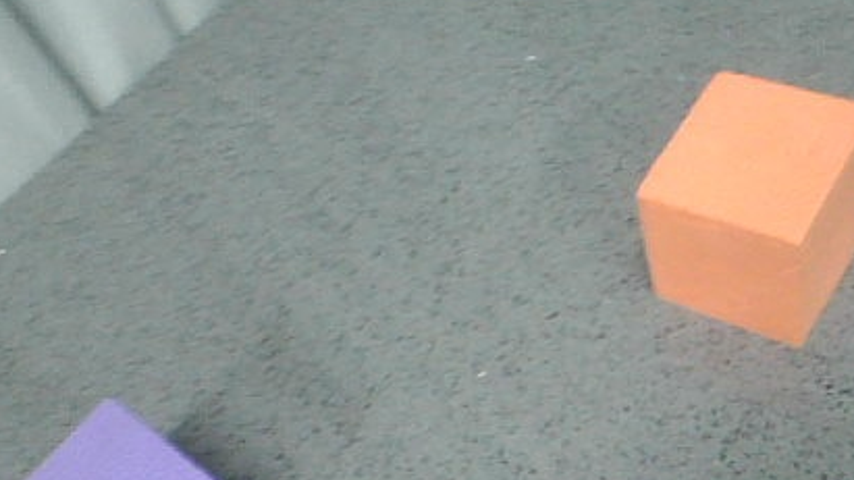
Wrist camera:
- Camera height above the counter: 0.328 metres
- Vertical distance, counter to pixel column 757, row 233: 0.061 metres
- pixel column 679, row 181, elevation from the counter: 0.062 metres
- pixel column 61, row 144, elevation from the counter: 0.000 metres
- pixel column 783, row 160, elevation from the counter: 0.062 metres
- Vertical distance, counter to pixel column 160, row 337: 0.000 metres
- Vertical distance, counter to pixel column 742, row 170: 0.062 metres
